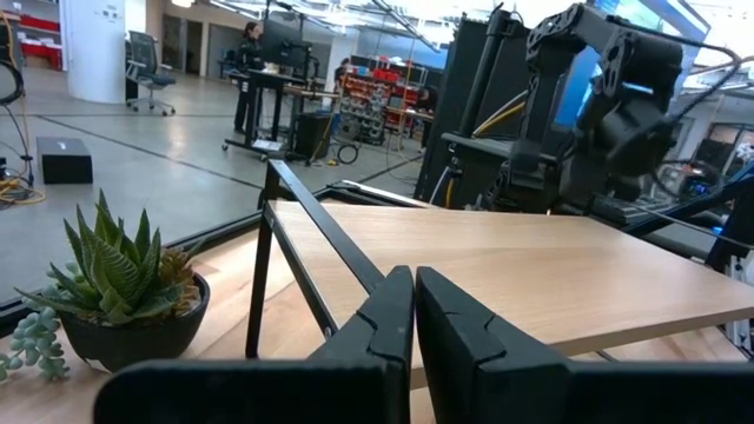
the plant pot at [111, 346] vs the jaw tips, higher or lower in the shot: lower
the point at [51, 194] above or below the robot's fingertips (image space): above
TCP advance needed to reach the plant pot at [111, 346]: 141mm
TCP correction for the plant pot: 217mm to the left, 138mm down
